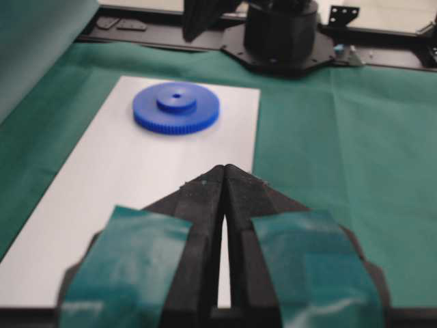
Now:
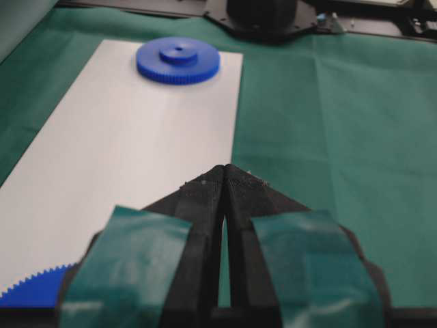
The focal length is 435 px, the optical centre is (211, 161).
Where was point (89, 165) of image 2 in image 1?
[105, 210]
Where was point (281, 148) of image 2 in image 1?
[299, 191]
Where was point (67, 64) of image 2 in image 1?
[85, 102]
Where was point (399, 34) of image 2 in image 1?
[419, 66]
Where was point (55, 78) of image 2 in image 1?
[73, 117]
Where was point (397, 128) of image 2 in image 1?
[418, 167]
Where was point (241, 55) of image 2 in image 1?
[258, 90]
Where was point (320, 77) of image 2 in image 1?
[338, 113]
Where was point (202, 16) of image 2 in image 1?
[219, 49]
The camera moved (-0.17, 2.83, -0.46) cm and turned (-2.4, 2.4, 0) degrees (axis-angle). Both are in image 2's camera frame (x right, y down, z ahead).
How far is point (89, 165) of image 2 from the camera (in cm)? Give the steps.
Match in image 1: (105, 210)
Lens distortion: small
With the camera's turn undone = (105, 210) rotated by (2.4, -2.4, 0) degrees = (86, 192)
Disparity in y = 192 - 165 = 27 px
Pixels from centre = 192 - 161 = 31 px
Depth = (focal length × move down - pixels from centre × move ahead) / disparity = (435 × 2.83 - 31 × (-0.46)) / 27 = (1231.05 - (-14.26)) / 27 = 1245.31 / 27 = 46.1 cm
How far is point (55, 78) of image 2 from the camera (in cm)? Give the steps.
Match in image 1: (73, 117)
Lens distortion: small
With the camera's turn undone = (73, 117) rotated by (2.4, -2.4, 0) degrees = (52, 98)
Disparity in y = 98 - 78 = 20 px
Pixels from centre = 98 - 161 = -63 px
Depth = (focal length × move down - pixels from centre × move ahead) / disparity = (435 × 2.83 - (-63) × (-0.46)) / 20 = (1231.05 - 28.98) / 20 = 1202.07 / 20 = 60.1 cm
